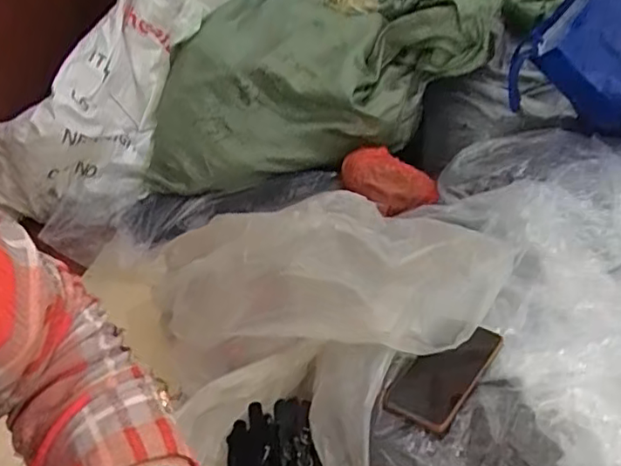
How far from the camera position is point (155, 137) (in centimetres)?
132.4

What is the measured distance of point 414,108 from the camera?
1399 mm

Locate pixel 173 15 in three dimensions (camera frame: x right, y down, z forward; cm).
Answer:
(-31.7, -50.2, 140.5)

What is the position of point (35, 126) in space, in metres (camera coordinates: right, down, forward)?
(-0.537, -0.207, 1.189)

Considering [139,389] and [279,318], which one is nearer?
[139,389]

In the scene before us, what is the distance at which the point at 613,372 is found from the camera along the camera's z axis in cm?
63.5

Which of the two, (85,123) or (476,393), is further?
(85,123)

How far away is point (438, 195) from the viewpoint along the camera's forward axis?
1.091 meters

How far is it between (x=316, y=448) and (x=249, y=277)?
0.814 ft

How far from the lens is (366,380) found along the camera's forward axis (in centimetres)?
72.8

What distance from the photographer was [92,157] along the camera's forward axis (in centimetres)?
127.9

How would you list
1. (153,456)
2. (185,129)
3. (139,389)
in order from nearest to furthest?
(153,456) < (139,389) < (185,129)

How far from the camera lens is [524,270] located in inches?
33.85

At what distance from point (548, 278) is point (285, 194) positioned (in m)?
0.574

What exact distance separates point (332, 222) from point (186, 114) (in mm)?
613

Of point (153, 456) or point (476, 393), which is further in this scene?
point (476, 393)

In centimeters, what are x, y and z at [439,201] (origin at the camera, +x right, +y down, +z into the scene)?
(22.8, -5.6, 107.6)

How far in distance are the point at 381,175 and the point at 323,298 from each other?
445mm

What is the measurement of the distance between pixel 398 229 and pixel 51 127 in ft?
2.489

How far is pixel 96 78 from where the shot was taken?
3.993ft

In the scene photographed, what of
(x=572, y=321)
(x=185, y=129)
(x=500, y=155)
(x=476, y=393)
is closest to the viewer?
(x=476, y=393)

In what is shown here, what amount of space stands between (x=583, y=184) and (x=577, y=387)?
47.9 cm

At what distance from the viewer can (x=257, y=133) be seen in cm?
127.0
